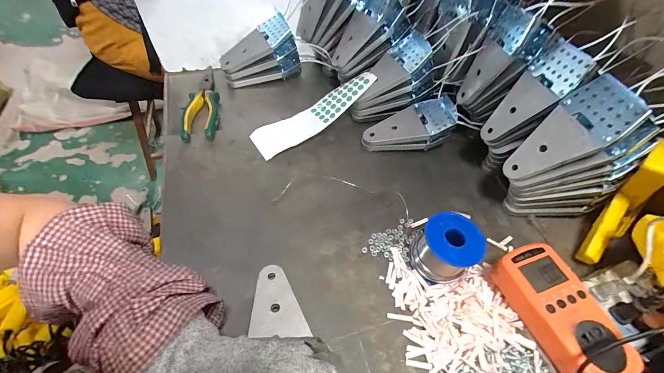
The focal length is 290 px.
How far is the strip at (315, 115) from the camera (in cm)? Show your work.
Edge pixels: (253, 144), (377, 78)
Actual size ≈ 22.9 cm
Size in pixels = √((377 - 253)² + (144 - 78)²) = 140 px
Distance from the camera = focal length × actual size / size in pixels = 290 × 22.9 / 140 = 47.4 cm
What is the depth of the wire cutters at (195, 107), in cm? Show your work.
Edge pixels: (211, 68), (205, 137)
Actual size ≈ 11.8 cm
Size in pixels = √((211 - 205)² + (137 - 68)²) = 69 px
Distance from the camera = focal length × actual size / size in pixels = 290 × 11.8 / 69 = 49.6 cm
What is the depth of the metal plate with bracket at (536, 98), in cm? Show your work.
Edge pixels: (480, 135), (591, 57)
Actual size ≈ 17.5 cm
Size in pixels = √((591 - 480)² + (135 - 57)²) = 136 px
Distance from the camera = focal length × actual size / size in pixels = 290 × 17.5 / 136 = 37.3 cm
